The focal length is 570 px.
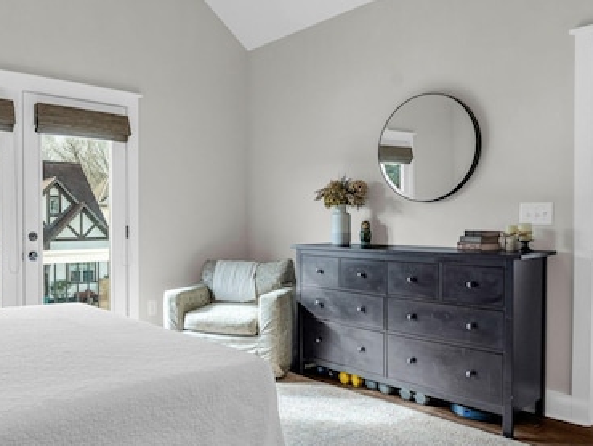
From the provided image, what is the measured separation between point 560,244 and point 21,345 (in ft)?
9.21

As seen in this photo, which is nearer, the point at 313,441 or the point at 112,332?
the point at 112,332

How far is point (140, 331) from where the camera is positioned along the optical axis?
1931 millimetres

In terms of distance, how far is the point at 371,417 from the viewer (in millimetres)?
3132

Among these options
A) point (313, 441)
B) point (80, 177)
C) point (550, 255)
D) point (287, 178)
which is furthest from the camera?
point (287, 178)

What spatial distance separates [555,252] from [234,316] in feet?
6.57

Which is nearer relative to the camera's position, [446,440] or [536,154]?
[446,440]

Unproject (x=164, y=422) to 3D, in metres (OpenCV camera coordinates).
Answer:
(-0.31, 0.47, 1.30)

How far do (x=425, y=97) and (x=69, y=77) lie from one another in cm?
244

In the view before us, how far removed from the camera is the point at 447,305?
319 cm

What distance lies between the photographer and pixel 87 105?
13.1 ft

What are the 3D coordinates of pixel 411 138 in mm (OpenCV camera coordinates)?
(750, -557, 3898)

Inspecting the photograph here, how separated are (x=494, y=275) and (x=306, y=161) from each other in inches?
77.9

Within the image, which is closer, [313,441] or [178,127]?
[313,441]

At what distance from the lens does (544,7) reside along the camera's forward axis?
336cm

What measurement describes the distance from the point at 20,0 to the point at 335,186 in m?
2.46

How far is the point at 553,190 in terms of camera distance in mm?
3306

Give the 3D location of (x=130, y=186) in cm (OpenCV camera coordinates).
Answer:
(-127, -27, 423)

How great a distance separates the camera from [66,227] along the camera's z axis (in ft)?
12.8

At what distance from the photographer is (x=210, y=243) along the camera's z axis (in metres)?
4.79

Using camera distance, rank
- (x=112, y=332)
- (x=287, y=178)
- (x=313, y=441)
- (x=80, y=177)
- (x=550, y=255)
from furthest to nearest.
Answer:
(x=287, y=178)
(x=80, y=177)
(x=550, y=255)
(x=313, y=441)
(x=112, y=332)

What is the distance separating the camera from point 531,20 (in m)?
3.40

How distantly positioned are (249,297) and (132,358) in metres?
2.72
